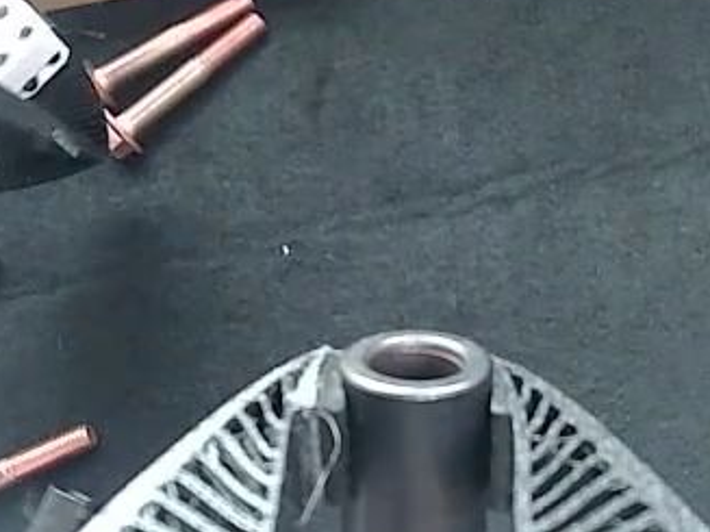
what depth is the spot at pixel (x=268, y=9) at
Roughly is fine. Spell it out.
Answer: Thirty-eight centimetres
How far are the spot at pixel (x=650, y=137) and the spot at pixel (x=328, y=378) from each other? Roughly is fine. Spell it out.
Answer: Twenty-two centimetres
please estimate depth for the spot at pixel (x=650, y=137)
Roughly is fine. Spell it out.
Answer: Thirty-two centimetres
